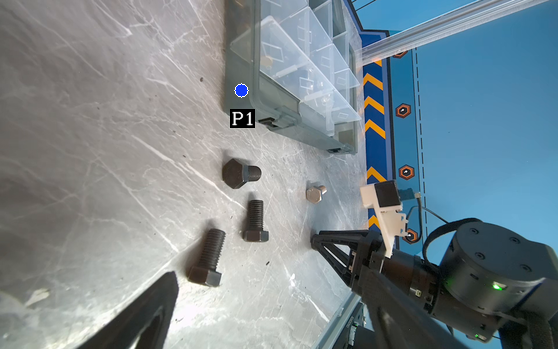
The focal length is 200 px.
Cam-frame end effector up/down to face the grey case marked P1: up
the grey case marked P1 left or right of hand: left
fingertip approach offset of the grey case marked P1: 4.7 in
